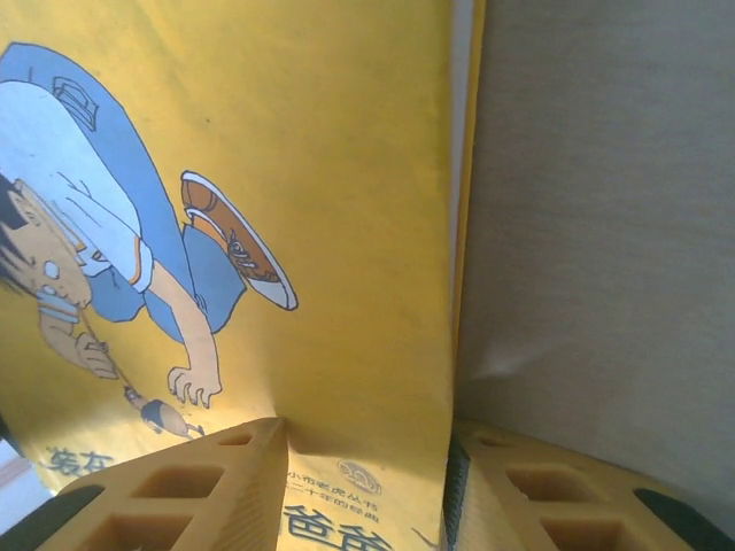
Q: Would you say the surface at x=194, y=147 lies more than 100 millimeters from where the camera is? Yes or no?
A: No
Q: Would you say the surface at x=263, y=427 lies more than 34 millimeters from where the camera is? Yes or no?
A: Yes
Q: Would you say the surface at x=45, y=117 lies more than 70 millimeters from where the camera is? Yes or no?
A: Yes
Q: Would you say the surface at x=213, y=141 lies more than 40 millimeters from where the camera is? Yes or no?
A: Yes
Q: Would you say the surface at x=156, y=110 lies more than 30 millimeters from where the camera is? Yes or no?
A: Yes
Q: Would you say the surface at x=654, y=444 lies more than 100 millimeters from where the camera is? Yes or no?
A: No
